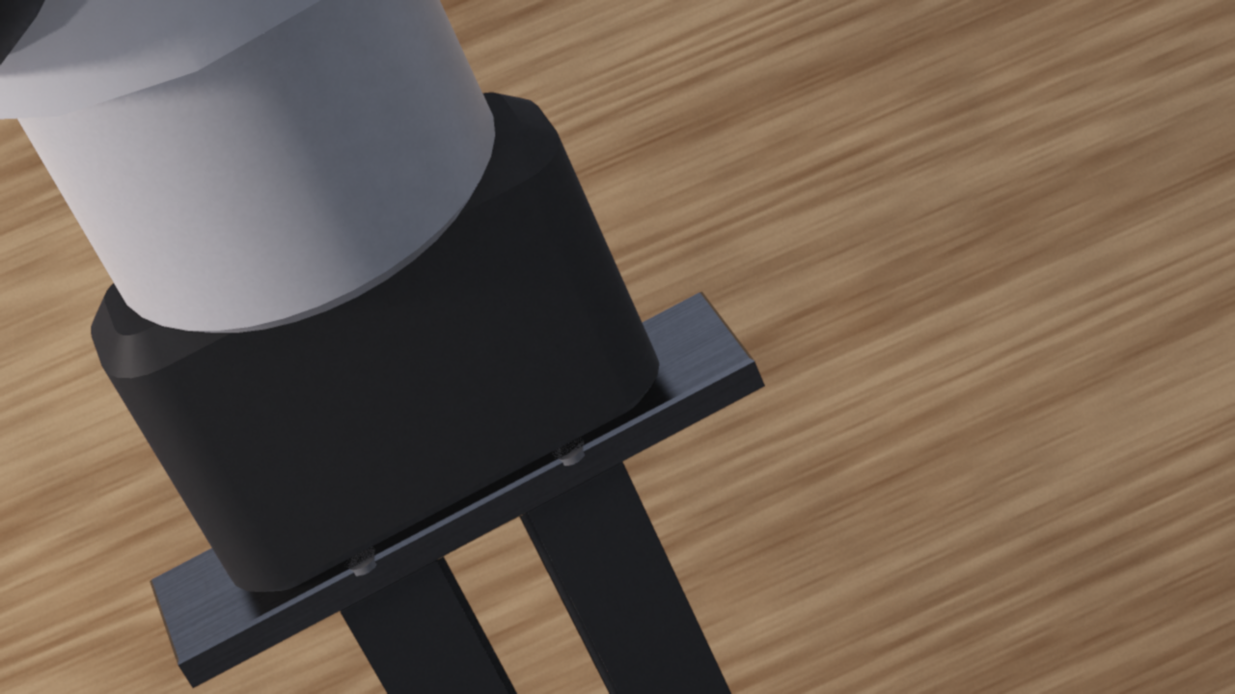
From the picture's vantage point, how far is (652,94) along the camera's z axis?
785 mm

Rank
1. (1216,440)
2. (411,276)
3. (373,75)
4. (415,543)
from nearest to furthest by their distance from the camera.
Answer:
(373,75), (411,276), (415,543), (1216,440)

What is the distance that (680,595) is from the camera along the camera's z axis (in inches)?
16.29

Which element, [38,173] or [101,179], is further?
[38,173]

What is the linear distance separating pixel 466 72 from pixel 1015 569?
0.42 meters

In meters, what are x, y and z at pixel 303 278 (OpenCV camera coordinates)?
(-0.040, -0.009, 0.344)

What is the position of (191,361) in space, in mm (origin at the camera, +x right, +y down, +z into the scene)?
(-57, 2, 362)

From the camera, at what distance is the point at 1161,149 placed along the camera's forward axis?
781 millimetres

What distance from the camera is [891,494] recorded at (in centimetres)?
75.2

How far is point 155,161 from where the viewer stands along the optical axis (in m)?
0.33

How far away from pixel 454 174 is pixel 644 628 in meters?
0.09

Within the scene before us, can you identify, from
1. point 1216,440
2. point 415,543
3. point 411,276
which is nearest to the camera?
point 411,276

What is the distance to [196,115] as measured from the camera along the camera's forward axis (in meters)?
0.33

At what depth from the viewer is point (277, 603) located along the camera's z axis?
38.9 cm

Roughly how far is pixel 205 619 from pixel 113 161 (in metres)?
0.09

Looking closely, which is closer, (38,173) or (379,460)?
(379,460)

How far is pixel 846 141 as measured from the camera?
78.2cm

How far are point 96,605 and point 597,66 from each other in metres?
0.21

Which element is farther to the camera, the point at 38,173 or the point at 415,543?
the point at 38,173

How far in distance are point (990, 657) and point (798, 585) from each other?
5.6cm

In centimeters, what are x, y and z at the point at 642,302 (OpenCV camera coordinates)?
(0.7, -1.3, 76.7)

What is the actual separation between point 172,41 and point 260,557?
9.7 cm

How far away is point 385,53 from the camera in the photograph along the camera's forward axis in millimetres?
338
